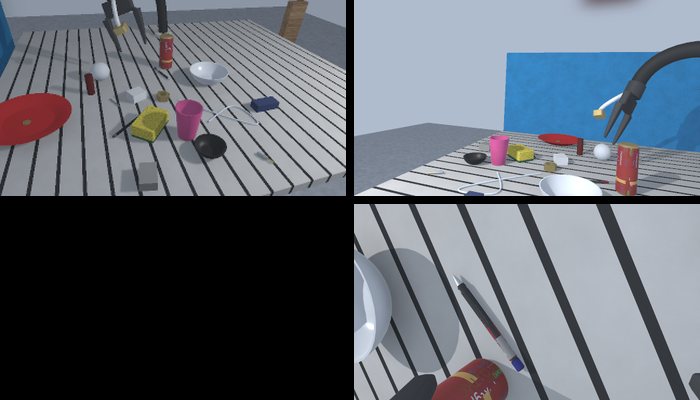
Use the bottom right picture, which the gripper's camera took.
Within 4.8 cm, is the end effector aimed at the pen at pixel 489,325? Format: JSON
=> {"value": false}
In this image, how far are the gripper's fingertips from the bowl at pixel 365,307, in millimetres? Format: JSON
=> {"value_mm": 313}
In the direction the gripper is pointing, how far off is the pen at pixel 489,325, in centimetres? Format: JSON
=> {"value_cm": 12.1}
